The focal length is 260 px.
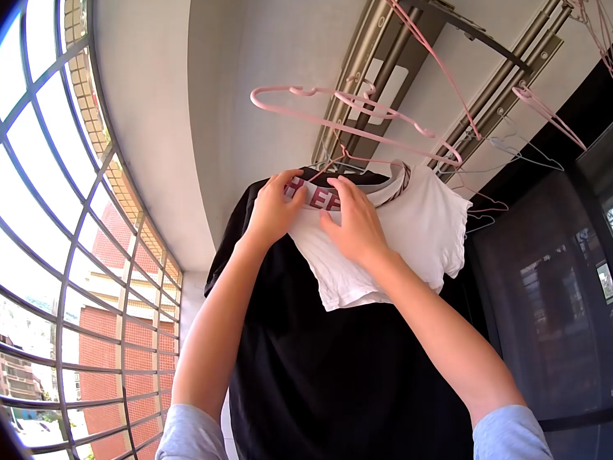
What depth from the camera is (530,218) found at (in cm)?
102.5

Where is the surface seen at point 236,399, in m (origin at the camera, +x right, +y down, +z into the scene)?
(-0.131, 0.280, 0.351)

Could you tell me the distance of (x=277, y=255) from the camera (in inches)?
17.64

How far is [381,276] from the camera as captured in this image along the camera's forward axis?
1.088 feet

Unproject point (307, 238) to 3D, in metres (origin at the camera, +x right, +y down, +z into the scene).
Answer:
(0.001, 0.014, 0.423)

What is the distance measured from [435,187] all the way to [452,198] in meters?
0.05

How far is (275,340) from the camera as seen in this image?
0.39 m

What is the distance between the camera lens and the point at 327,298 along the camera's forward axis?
36.7 cm

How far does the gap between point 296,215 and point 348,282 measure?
13.8cm

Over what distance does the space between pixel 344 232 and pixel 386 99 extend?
2.476 ft

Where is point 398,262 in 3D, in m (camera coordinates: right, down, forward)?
(0.127, 0.045, 0.337)

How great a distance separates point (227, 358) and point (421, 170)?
0.55m

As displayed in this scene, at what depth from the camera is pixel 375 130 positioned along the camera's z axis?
1.10 metres

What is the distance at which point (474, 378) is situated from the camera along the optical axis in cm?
20.8

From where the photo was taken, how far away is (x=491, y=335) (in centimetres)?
98.4

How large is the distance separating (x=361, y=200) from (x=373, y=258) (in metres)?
0.11

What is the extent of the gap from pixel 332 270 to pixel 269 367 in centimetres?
19.9

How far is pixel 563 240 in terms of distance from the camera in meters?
1.13
